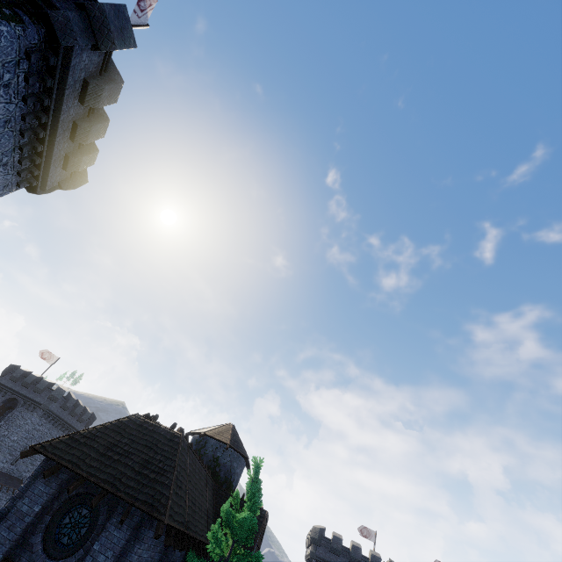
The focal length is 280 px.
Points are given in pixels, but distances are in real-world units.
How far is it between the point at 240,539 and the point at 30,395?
4490cm

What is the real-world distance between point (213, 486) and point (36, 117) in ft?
83.0

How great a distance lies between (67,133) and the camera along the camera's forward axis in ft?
46.2

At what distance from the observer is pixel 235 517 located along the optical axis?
13000mm

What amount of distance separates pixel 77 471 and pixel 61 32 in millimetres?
16749

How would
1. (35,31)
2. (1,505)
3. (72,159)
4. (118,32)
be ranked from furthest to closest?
1. (1,505)
2. (72,159)
3. (118,32)
4. (35,31)

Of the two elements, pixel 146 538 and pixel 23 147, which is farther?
pixel 23 147

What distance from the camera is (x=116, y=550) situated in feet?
33.6

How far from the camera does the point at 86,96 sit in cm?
1256

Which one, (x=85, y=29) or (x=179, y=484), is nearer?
(x=85, y=29)

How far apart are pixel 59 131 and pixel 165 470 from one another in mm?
16661

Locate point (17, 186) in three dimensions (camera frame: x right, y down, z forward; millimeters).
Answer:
(-14438, -5165, 15375)

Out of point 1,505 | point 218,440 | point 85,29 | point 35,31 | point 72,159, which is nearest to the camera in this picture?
point 35,31

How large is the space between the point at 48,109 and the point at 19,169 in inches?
173

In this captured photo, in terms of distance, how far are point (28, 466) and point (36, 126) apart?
50.1 meters

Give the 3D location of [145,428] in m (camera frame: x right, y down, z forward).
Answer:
(-7.08, 7.67, 14.66)

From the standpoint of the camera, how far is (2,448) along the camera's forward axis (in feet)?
120

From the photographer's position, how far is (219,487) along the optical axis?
22.1 meters

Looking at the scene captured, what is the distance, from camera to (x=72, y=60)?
35.3 feet

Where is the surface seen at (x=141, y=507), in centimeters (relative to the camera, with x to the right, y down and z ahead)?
(-539, 875, 1088)

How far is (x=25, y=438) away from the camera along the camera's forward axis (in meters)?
38.7

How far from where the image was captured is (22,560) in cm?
1023
